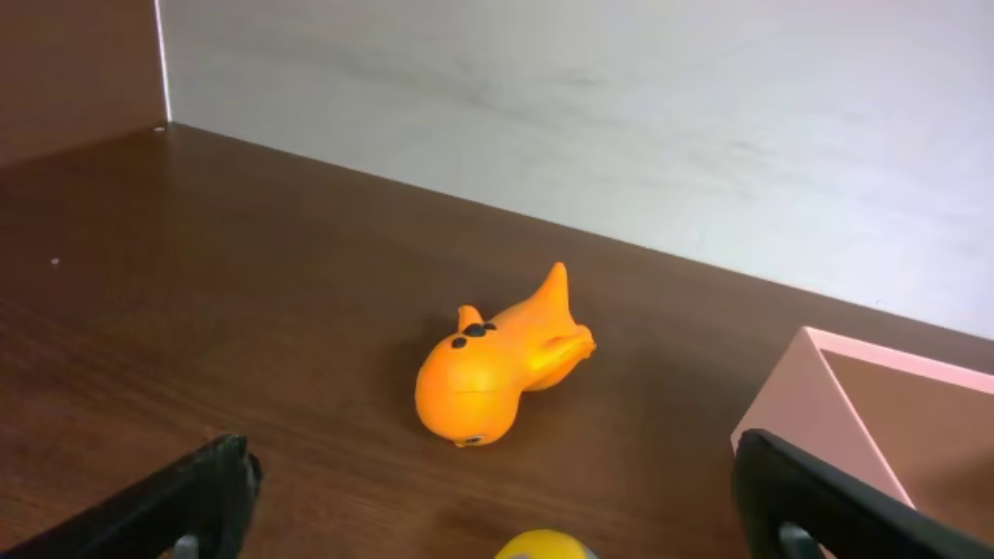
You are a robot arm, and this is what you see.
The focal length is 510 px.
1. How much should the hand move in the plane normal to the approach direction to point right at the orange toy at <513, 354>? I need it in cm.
Right by 0.9 centimeters, down by 10.0 centimeters
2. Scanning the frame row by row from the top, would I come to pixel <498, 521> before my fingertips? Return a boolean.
False
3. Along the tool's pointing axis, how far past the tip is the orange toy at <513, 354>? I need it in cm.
18.1 centimeters
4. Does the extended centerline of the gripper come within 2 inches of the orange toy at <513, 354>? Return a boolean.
False
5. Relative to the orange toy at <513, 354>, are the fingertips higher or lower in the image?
Lower
